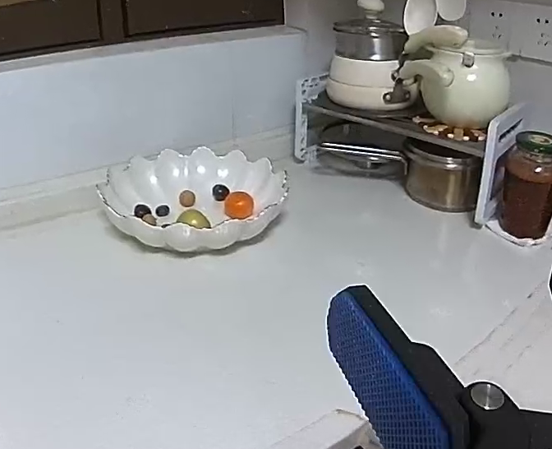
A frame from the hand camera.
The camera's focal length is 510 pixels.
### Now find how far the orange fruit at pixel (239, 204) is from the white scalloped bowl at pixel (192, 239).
5.5 inches

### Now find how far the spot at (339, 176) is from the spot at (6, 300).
24.8 inches

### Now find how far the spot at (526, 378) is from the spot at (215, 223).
19.8 inches

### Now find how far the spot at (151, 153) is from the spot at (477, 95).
22.1 inches

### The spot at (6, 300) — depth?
22.2 inches

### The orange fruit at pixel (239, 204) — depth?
30.2 inches

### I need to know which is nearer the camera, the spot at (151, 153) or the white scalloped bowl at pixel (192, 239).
The white scalloped bowl at pixel (192, 239)

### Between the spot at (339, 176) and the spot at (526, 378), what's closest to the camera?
The spot at (526, 378)

